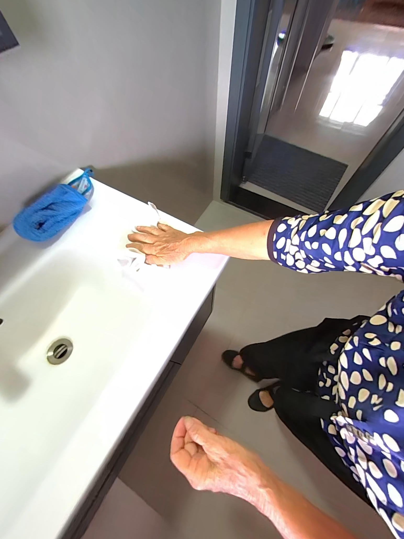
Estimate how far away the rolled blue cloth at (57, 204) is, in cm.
50.2
